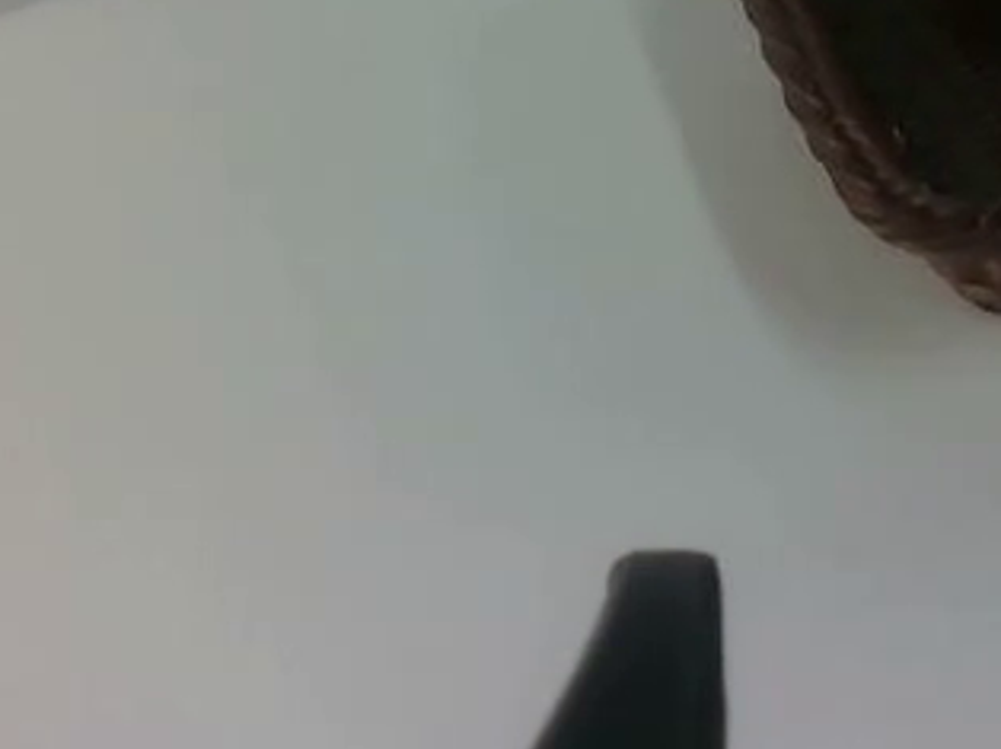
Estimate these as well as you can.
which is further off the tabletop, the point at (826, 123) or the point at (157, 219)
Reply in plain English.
It's the point at (826, 123).
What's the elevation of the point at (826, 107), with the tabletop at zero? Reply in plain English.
It's 2.9 inches up.
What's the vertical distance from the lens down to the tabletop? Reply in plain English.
The camera is at 17.8 inches.
